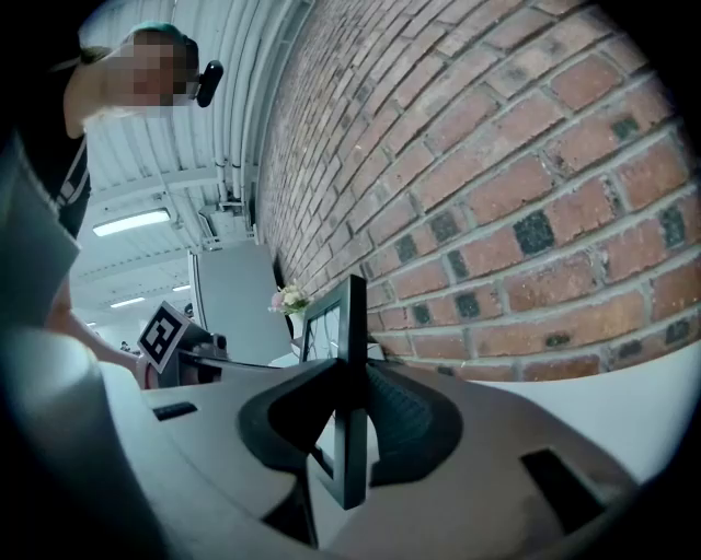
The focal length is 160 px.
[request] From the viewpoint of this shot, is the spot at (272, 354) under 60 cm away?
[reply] No
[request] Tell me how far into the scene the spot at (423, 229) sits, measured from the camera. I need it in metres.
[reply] About 0.244 m
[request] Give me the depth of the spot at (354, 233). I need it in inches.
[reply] About 15.4 in
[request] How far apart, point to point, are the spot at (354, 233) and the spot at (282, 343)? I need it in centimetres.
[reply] About 91.2 cm
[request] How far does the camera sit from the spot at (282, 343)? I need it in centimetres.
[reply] About 97.0 cm
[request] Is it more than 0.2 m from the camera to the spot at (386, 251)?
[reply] Yes
